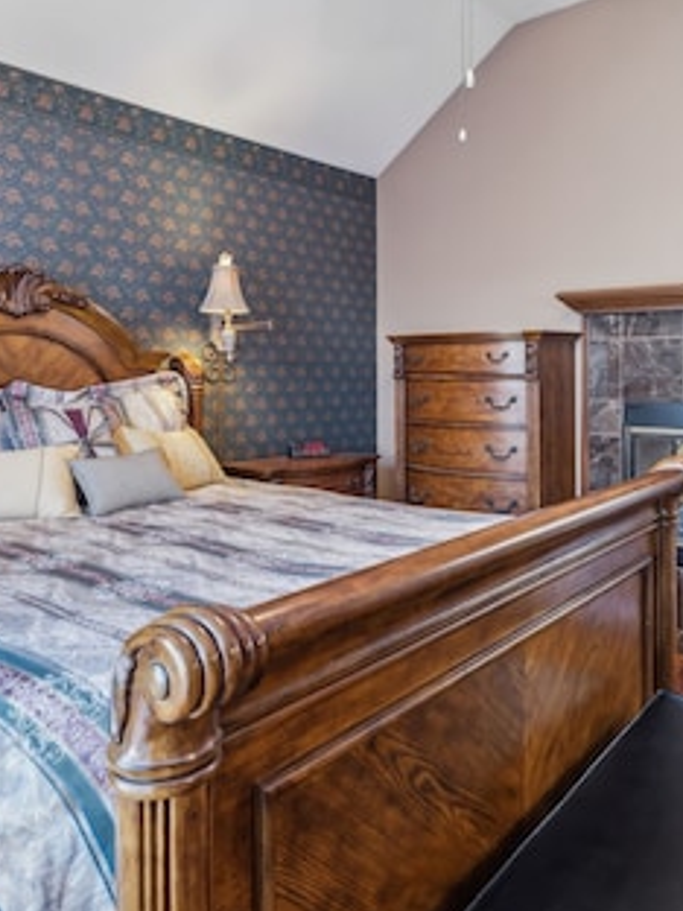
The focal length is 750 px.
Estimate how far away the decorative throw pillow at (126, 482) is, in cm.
267.1
